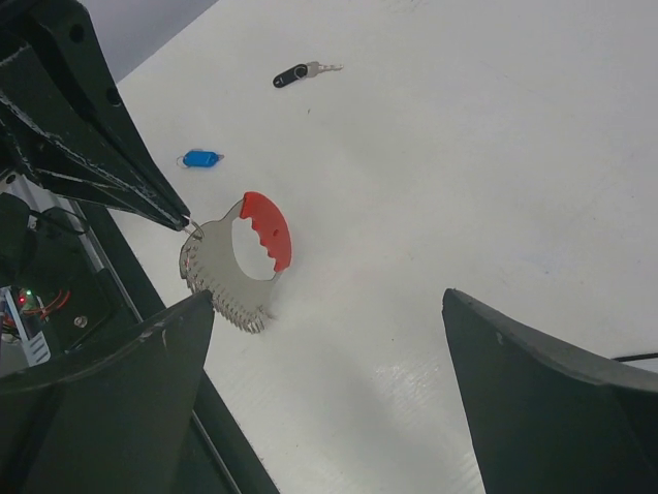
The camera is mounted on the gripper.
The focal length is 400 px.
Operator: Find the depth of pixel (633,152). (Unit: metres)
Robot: 0.370
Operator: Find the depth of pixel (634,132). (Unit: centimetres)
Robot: 37.7
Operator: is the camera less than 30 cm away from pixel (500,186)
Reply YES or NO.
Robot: NO
